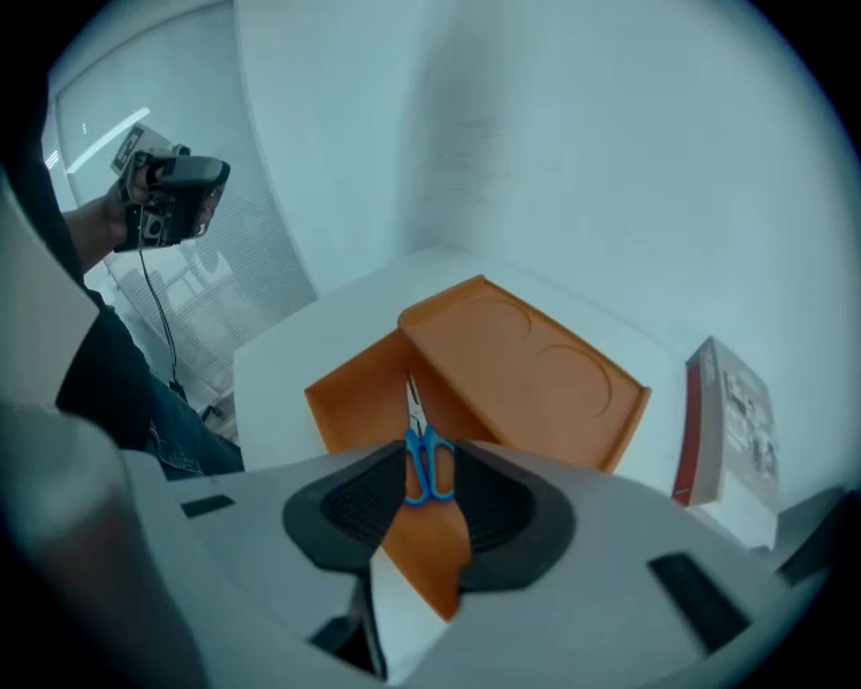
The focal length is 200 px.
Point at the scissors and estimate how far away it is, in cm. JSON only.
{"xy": [423, 436], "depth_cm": 20.1}
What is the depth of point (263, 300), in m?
1.013
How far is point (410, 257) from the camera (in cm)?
50.5
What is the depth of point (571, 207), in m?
0.270
